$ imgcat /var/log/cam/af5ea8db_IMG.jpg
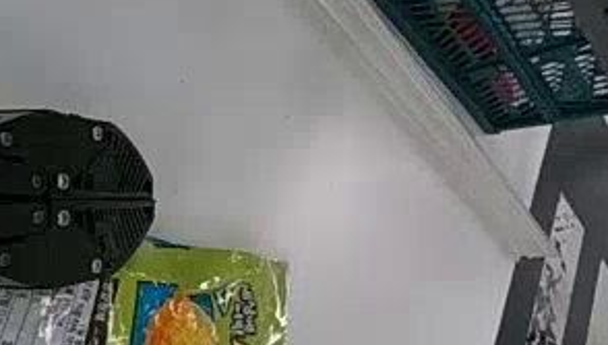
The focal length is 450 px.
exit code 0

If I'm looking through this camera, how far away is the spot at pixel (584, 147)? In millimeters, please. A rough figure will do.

2763 mm.

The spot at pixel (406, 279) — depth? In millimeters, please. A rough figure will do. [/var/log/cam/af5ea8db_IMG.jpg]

375 mm.

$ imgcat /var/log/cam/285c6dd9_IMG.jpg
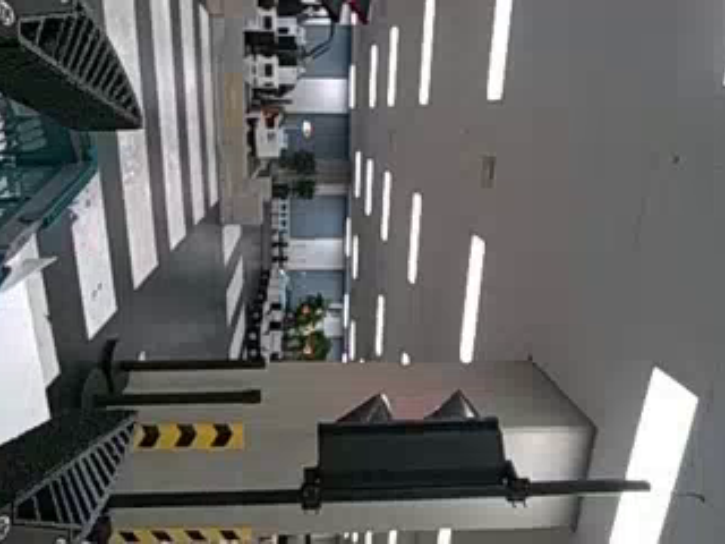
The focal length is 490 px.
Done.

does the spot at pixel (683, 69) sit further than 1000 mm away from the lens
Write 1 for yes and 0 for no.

1

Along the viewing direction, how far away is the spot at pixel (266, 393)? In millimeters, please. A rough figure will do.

2933 mm.

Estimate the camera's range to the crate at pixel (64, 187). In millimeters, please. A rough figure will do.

417 mm.

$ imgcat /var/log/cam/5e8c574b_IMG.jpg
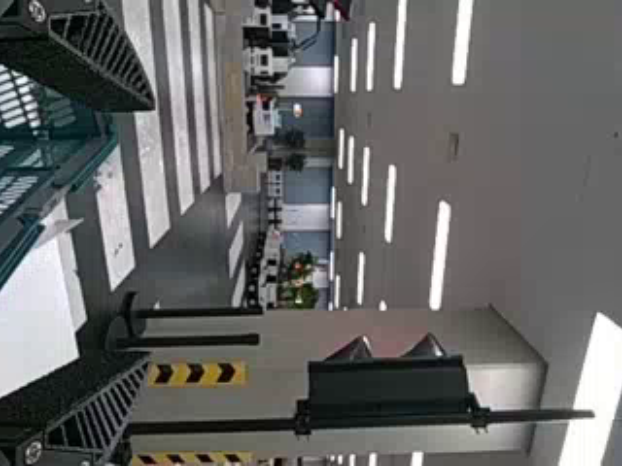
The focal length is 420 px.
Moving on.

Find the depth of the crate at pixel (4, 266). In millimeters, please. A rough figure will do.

294 mm.

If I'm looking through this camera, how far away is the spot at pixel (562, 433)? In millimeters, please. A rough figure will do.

2510 mm.

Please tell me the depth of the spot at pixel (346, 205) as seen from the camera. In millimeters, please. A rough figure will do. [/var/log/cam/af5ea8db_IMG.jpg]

335 mm.

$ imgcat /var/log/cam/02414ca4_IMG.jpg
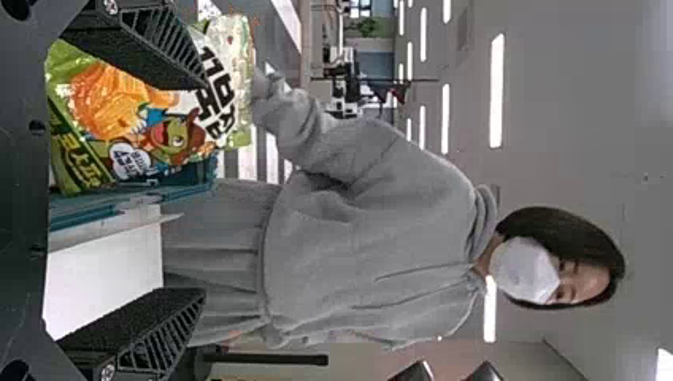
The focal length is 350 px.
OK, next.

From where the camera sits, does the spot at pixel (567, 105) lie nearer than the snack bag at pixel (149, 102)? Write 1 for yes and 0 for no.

0

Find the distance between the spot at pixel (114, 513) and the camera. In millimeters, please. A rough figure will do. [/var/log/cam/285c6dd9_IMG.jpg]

2573 mm.

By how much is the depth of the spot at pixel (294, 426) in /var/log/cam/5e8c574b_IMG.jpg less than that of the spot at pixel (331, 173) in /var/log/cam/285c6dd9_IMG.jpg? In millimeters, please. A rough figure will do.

12172 mm.

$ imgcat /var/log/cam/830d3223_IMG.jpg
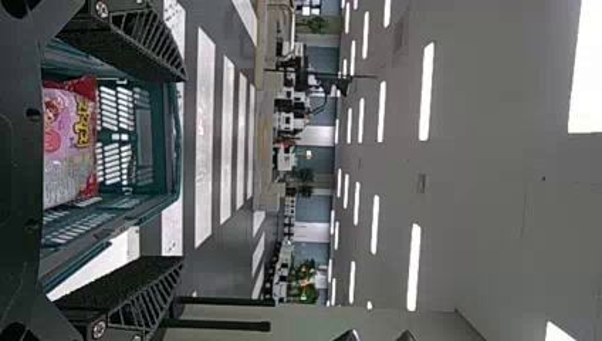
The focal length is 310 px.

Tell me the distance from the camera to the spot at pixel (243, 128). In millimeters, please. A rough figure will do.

5311 mm.

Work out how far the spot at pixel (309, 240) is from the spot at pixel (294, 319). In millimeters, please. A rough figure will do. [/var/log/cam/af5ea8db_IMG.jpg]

54 mm.

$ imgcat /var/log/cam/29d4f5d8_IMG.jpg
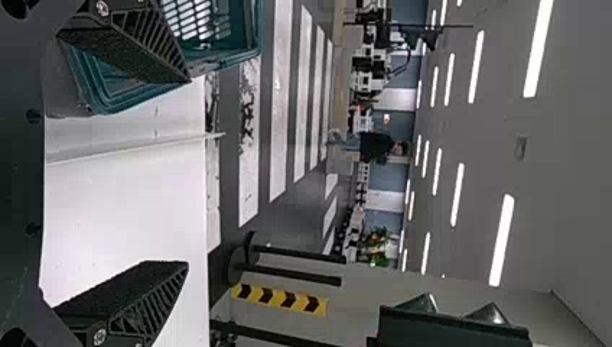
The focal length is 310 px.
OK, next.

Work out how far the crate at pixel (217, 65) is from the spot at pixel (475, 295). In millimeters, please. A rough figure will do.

3001 mm.

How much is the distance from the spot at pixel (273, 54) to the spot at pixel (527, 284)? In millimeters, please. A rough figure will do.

3436 mm.

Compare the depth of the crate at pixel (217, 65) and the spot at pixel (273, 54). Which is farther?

The spot at pixel (273, 54).

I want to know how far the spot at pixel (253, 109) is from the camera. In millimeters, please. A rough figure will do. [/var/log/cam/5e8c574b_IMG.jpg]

8798 mm.

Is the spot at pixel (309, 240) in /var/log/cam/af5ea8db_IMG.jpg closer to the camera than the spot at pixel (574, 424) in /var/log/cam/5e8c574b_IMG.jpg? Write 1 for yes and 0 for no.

1

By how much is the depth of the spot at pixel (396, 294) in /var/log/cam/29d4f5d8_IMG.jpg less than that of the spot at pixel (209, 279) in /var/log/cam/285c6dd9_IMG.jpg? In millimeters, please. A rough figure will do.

3101 mm.

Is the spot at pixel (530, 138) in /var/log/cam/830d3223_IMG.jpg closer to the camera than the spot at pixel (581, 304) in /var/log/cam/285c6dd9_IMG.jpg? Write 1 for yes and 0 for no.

1

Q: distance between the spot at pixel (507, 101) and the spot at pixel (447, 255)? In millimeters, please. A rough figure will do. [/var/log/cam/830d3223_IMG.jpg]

1709 mm.

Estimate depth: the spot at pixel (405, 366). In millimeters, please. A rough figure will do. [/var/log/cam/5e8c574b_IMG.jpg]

1886 mm.

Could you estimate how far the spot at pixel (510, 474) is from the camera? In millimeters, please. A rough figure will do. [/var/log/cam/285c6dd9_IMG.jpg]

1924 mm.

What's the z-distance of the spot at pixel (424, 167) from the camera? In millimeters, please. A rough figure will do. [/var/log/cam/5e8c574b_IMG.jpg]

5060 mm.

